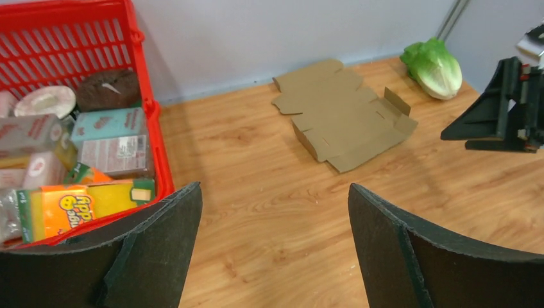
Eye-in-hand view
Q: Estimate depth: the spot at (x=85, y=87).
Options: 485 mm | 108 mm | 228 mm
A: 485 mm
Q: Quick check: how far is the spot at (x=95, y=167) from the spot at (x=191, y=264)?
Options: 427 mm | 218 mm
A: 218 mm
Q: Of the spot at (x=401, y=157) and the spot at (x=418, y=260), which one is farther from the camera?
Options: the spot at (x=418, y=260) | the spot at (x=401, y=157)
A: the spot at (x=401, y=157)
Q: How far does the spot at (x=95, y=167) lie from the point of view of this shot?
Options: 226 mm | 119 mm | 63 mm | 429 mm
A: 429 mm
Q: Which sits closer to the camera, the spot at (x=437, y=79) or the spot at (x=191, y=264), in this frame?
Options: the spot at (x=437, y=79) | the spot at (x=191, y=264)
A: the spot at (x=191, y=264)
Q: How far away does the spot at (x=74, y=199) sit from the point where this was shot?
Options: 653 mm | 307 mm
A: 307 mm
